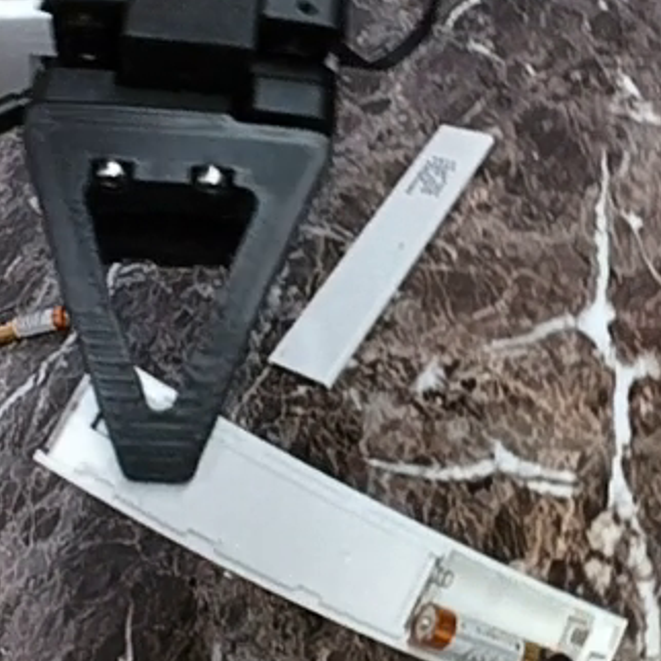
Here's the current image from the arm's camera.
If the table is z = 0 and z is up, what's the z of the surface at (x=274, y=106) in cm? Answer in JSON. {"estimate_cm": 13.5}
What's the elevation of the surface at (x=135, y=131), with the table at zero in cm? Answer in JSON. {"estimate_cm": 14.1}
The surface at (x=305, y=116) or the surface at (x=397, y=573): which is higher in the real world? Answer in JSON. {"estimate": "surface at (x=305, y=116)"}
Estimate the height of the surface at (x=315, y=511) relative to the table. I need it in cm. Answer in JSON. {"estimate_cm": 7.4}
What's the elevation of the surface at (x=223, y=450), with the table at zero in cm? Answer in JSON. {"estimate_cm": 8.8}
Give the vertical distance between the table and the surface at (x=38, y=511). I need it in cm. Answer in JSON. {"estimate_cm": 0.0}
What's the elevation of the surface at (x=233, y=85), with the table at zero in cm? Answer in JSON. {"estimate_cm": 14.1}
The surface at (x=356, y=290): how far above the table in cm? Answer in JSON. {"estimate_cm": 0.0}
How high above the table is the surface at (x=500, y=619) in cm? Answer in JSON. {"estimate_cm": 4.0}
